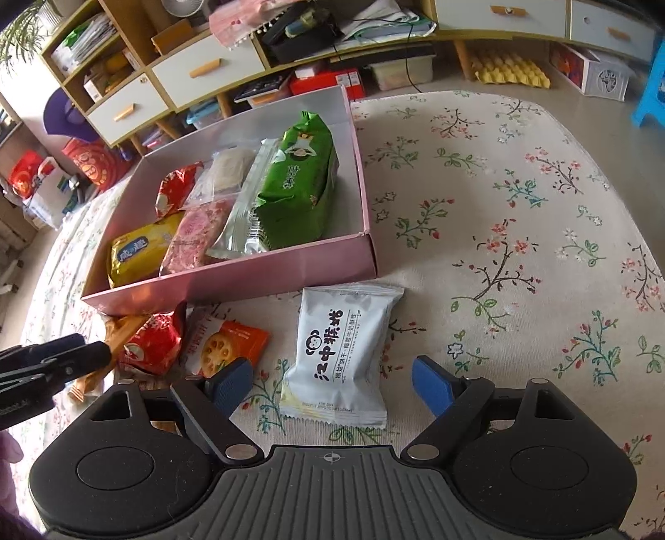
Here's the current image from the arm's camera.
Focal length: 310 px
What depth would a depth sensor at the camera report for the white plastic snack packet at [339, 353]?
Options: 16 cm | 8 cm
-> 16 cm
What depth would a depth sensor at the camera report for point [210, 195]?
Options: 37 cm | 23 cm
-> 23 cm
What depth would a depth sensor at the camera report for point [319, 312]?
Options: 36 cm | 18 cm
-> 18 cm
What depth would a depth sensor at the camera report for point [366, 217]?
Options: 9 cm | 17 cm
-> 17 cm
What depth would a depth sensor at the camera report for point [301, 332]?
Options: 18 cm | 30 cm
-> 18 cm
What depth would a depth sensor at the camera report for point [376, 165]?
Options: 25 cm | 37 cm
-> 25 cm
